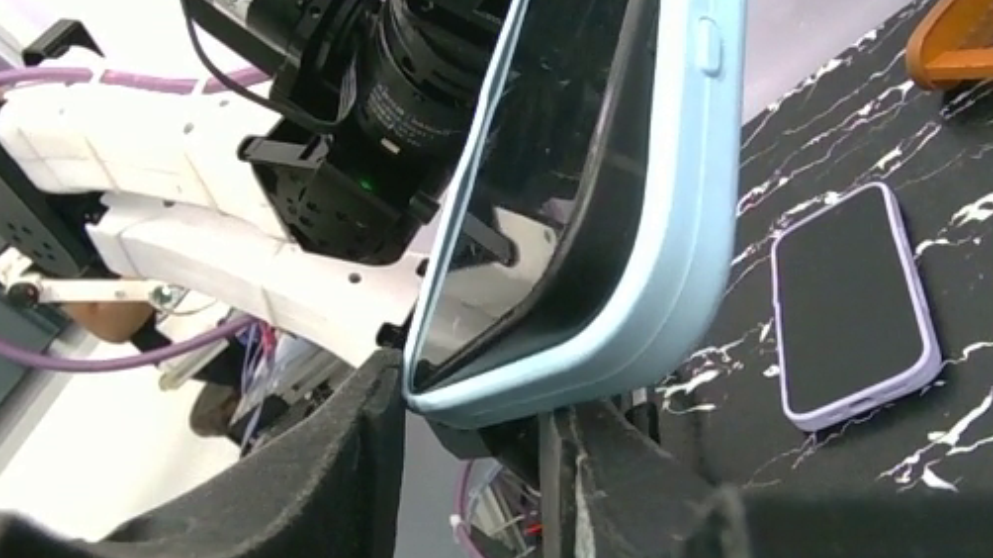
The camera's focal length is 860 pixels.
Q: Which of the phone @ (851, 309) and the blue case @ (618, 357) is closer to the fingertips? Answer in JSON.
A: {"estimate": "blue case"}
